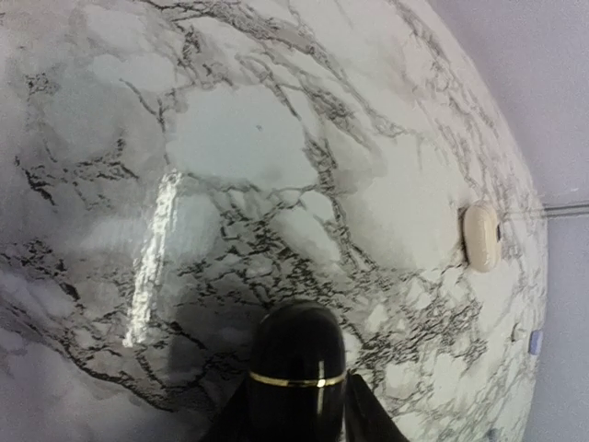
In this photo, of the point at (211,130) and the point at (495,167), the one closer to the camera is the point at (211,130).
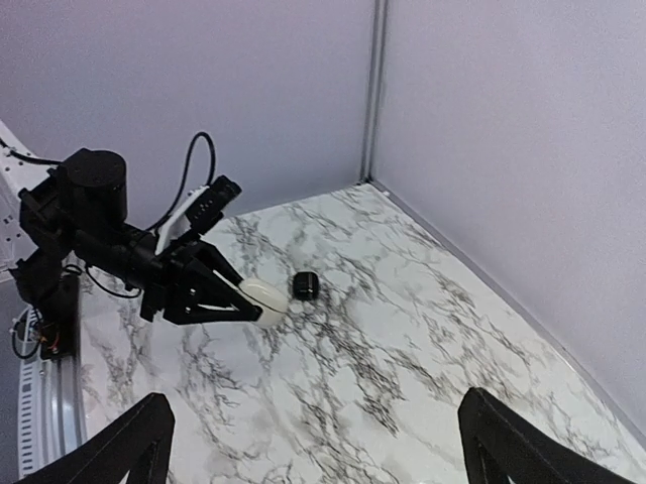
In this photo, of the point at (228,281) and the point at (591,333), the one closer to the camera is the point at (228,281).
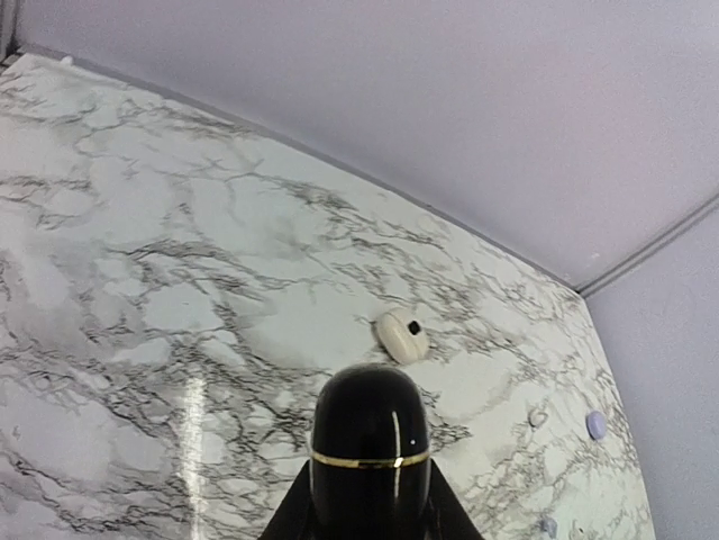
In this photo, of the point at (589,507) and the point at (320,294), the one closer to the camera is the point at (320,294).
